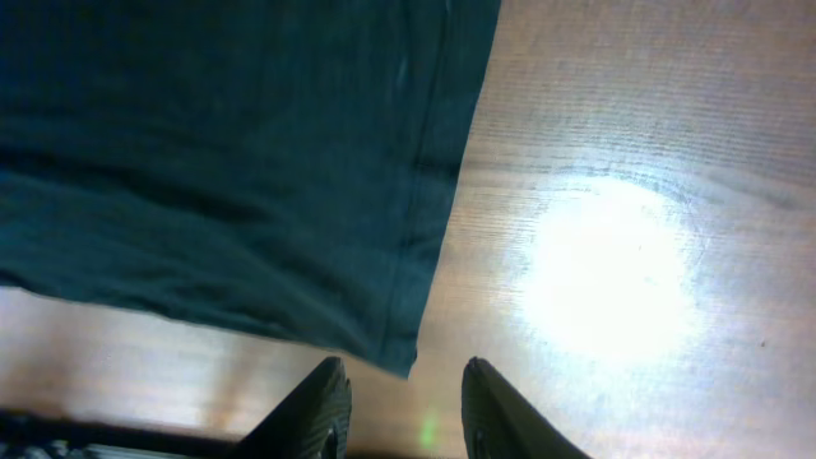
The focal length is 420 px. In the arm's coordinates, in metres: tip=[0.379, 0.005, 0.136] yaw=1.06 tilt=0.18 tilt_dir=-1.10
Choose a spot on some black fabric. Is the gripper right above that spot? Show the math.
Black fabric: pixel (233, 133)
Going straight down, the gripper lands at: (434, 143)
Gap right in the picture ≈ -0.110 m
Gap up in the picture ≈ 0.002 m
Picture right, in the arm's axes = (cos(yaw), sin(yaw)) = (cos(1.06), sin(1.06)) = (0.489, 0.872)
Picture up, in the arm's axes = (-sin(yaw), cos(yaw)) = (-0.872, 0.489)
Move = gap right * picture right + gap up * picture up = -0.110 * (0.489, 0.872) + 0.002 * (-0.872, 0.489) = (-0.056, -0.095) m
New position = tip + move = (0.379, 0.005) + (-0.056, -0.095) = (0.323, -0.090) m
Distance to move = sqrt((-0.056)^2 + (-0.095)^2) = 0.110 m
Lined up (within 0.02 m)? 0.110 >= 0.02, so no
